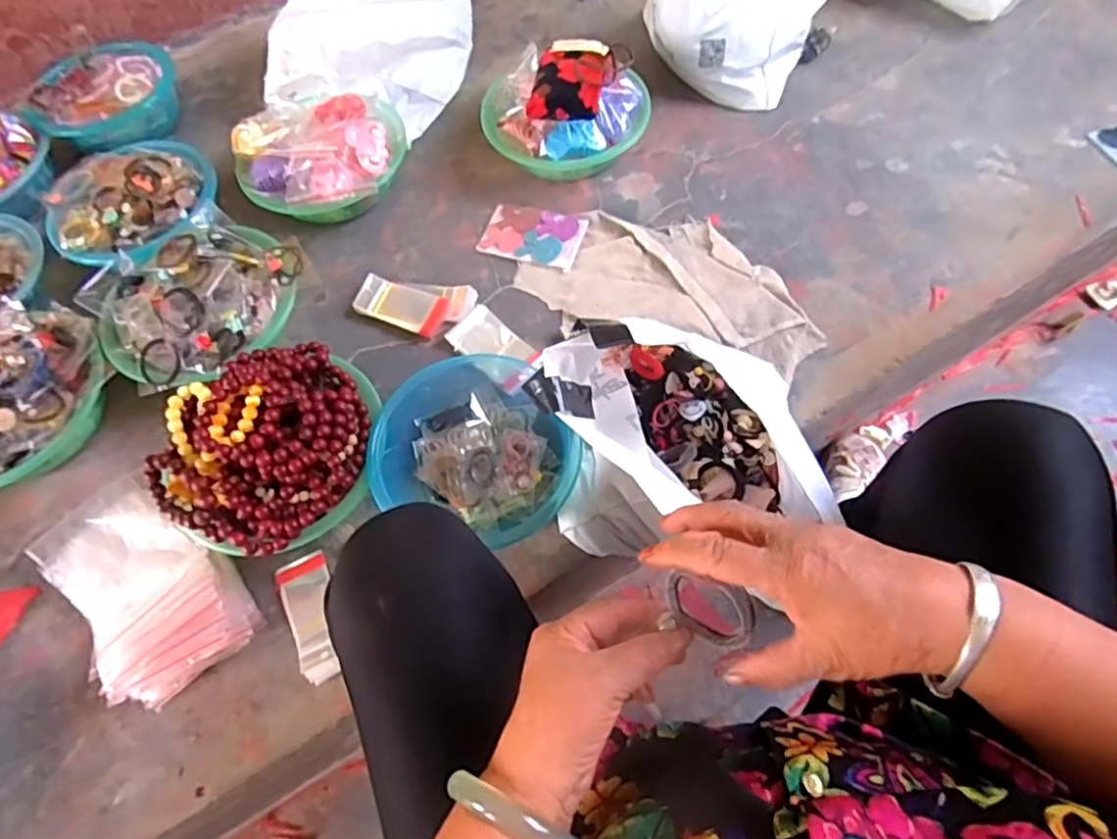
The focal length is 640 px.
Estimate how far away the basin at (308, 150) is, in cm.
92.0
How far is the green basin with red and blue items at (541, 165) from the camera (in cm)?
92.3
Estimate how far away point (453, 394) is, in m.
0.683
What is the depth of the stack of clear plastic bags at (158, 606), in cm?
68.0
